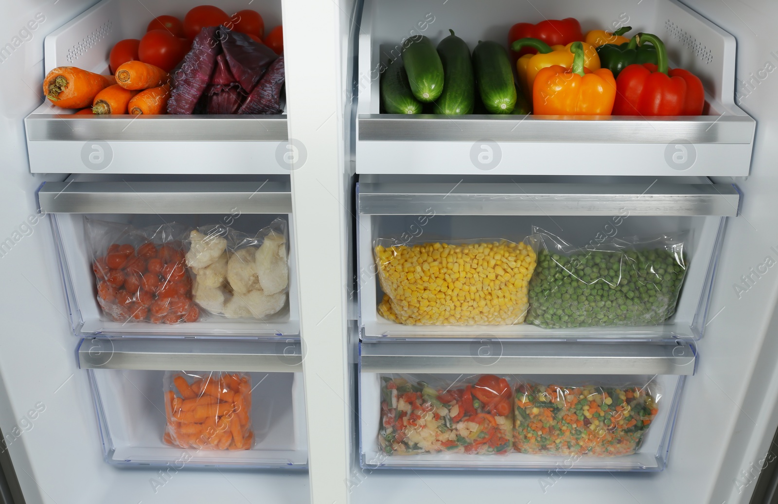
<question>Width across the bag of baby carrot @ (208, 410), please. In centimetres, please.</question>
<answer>10.0</answer>
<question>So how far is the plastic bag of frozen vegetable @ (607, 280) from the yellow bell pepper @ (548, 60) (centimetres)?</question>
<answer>24.3</answer>
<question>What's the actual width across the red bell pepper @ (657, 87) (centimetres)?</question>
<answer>8.8</answer>
